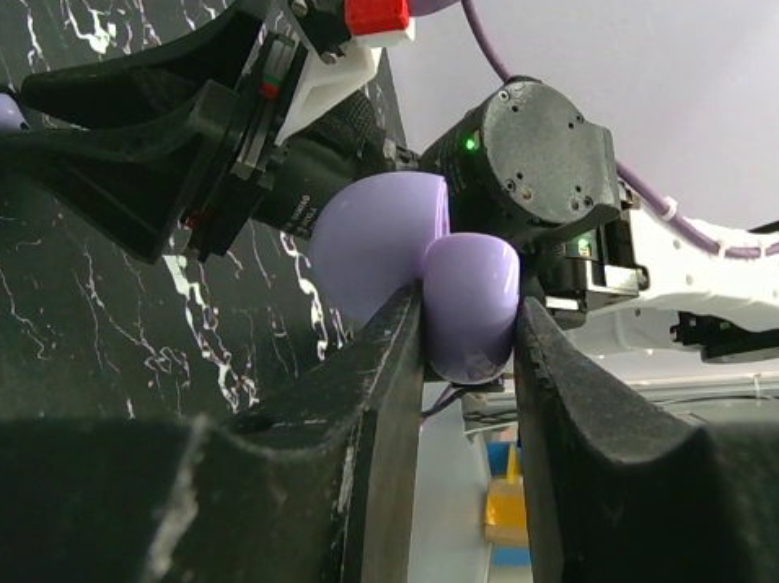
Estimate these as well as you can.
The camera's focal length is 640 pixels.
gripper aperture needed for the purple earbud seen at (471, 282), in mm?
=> Best guess: 20 mm.
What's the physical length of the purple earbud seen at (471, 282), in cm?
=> I'd guess 3.4 cm.
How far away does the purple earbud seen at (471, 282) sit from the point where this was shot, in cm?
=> It's 13.6 cm away.
